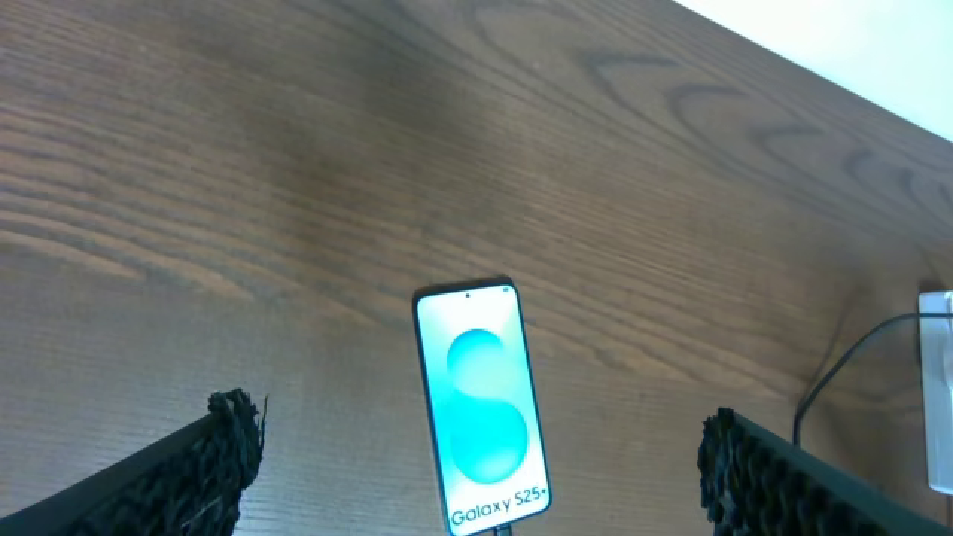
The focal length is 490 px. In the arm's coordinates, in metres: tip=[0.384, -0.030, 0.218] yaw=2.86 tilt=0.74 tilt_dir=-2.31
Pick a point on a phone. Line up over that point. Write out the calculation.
Phone: at (468, 313)
Where the gripper would land: (341, 387)
Gap right in the picture ≈ 0.078 m
Gap up in the picture ≈ 0.048 m
Picture right, in the arm's axes = (cos(yaw), sin(yaw)) = (cos(2.86), sin(2.86)) = (-0.961, 0.278)
Picture up, in the arm's axes = (-sin(yaw), cos(yaw)) = (-0.278, -0.961)
Move = gap right × picture right + gap up × picture up = 0.078 × (-0.961, 0.278) + 0.048 × (-0.278, -0.961) = (-0.088, -0.024) m
Goal = tip + move = (0.384, -0.030) + (-0.088, -0.024) = (0.296, -0.054) m
Length of the move = √((-0.088)² + (-0.024)²) = 0.091 m
Already lined up (within 0.02 m)? 0.091 ≥ 0.02, so no
